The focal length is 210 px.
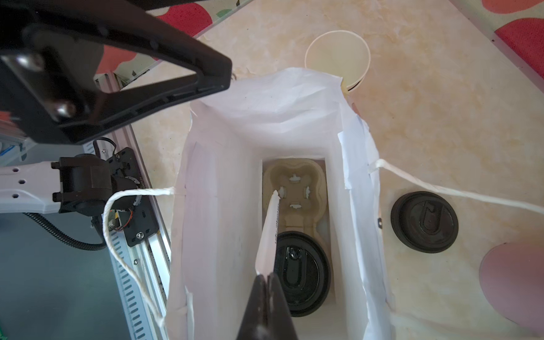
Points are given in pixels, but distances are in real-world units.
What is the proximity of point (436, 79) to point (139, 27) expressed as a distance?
0.492 meters

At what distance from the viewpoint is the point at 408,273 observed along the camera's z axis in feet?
1.136

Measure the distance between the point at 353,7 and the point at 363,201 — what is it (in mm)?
475

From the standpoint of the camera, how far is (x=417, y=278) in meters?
0.343

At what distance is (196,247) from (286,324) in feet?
0.358

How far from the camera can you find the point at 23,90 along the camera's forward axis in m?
0.067

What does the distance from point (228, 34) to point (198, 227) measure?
1.545ft

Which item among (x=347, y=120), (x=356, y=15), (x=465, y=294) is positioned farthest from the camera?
(x=356, y=15)

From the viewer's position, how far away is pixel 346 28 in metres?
0.442

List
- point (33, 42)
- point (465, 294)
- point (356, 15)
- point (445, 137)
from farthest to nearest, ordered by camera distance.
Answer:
1. point (356, 15)
2. point (445, 137)
3. point (465, 294)
4. point (33, 42)

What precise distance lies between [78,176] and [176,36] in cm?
35.6

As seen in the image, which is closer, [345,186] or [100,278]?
[345,186]

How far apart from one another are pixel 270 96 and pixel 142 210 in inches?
15.62

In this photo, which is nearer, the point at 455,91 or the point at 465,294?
the point at 465,294

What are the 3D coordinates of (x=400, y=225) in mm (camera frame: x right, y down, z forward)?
(205, 83, 343)

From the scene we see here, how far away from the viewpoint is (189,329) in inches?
5.47

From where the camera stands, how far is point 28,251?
1.490ft

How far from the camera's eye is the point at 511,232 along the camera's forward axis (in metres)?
0.337

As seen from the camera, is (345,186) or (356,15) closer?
(345,186)

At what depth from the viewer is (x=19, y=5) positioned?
5.5cm

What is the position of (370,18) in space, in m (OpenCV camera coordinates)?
(0.203, -0.293, 0.439)

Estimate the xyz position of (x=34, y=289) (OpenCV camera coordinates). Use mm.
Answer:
(-519, 244, 434)

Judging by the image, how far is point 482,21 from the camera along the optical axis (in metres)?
0.405
